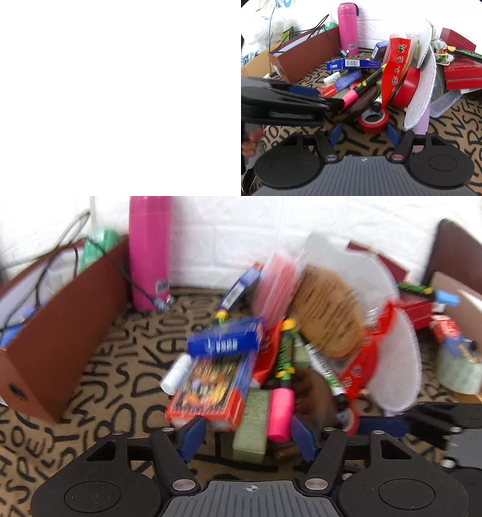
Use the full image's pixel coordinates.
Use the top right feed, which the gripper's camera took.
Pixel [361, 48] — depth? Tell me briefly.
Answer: The depth is 433 mm.
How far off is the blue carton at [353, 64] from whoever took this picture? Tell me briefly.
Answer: Looks like 219 mm.
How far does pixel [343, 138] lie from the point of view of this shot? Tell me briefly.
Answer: I'd estimate 160 mm.
